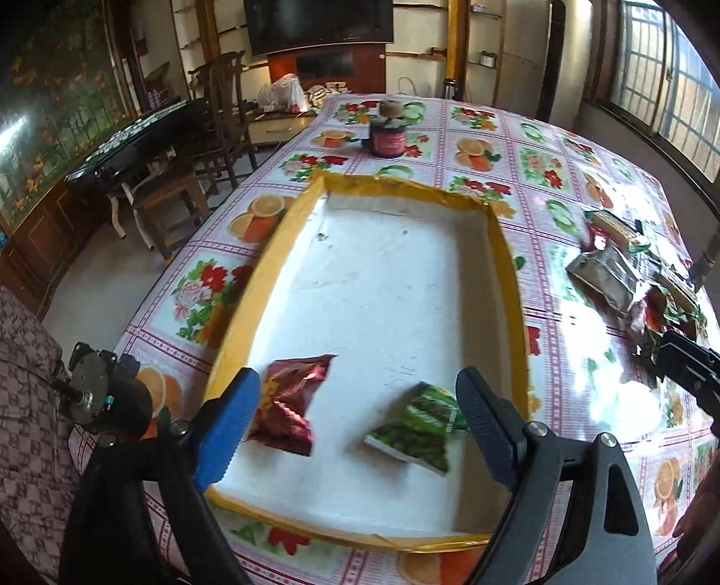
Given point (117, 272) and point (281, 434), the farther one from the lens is point (117, 272).
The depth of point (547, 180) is 35.5 centimetres.
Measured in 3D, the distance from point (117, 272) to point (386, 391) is 194.9 centimetres.
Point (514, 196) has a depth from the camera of 33.0 centimetres.
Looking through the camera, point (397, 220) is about 29.0 centimetres away.
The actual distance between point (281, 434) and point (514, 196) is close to 38.5 centimetres.
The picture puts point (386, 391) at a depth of 18.1 centimetres.
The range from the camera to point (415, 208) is 28.6 centimetres.
